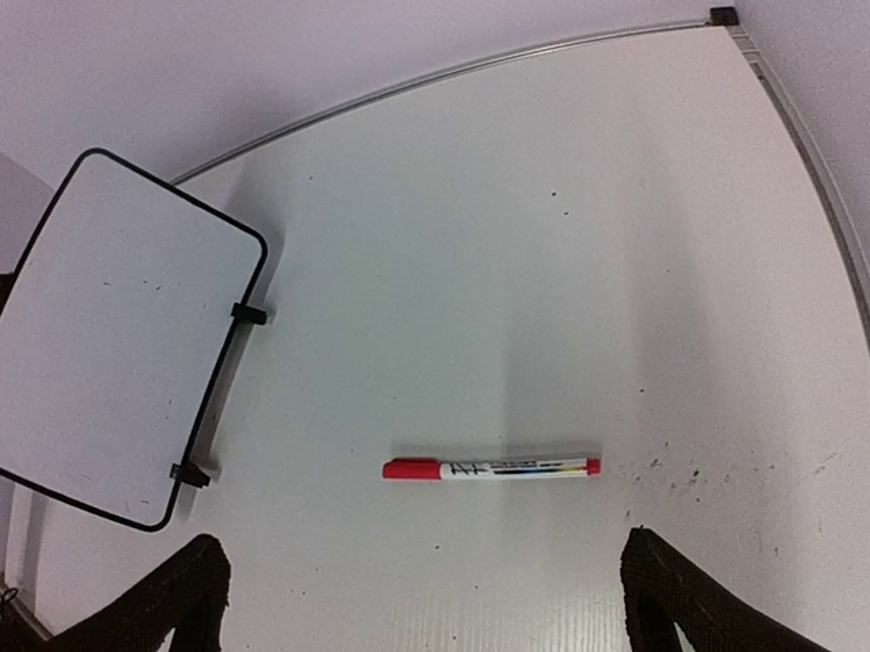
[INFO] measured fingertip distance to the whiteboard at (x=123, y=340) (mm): 358
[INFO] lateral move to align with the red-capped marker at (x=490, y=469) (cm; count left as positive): -4
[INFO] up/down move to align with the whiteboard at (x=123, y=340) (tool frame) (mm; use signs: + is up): -73
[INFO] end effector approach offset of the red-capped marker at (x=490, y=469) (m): 0.15
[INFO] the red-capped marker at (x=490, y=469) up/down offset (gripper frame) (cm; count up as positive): -11
